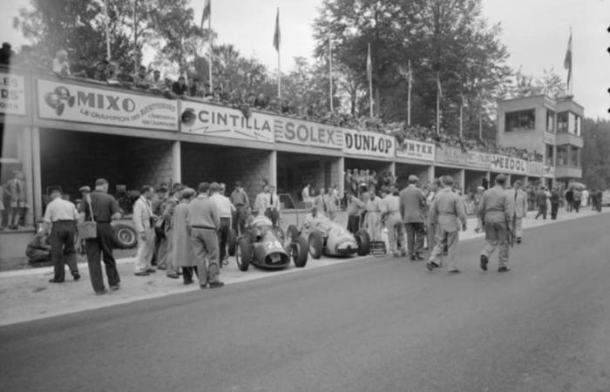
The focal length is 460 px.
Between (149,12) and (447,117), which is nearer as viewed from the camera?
(149,12)

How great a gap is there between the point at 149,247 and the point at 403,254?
6.21m

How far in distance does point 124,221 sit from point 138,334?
9.02m

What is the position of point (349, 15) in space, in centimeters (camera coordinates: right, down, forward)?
(396, -1594, 4084)

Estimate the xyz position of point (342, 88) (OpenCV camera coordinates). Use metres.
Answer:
(4.32, -12.55, 54.03)

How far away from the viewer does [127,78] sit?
1510cm

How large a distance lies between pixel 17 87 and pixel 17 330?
336 inches

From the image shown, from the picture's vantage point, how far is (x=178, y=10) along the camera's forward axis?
36531 mm

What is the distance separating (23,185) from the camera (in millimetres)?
11984

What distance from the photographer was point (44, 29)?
27.5 meters

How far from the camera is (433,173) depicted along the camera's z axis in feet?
99.0

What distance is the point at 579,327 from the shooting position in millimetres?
5141

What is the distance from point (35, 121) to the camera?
1218cm

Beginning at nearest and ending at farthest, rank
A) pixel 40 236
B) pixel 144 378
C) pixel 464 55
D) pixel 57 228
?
1. pixel 144 378
2. pixel 57 228
3. pixel 40 236
4. pixel 464 55

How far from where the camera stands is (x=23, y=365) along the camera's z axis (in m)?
4.32

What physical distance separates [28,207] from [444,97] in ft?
127

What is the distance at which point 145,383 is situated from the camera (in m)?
3.77

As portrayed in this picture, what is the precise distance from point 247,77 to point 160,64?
12.5 metres

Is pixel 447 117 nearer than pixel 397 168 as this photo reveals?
No

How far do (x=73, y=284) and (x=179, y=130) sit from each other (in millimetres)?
8074

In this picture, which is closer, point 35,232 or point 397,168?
point 35,232

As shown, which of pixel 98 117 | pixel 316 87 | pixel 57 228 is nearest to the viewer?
pixel 57 228

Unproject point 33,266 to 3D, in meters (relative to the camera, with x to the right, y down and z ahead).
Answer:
(-6.27, 1.64, 10.70)
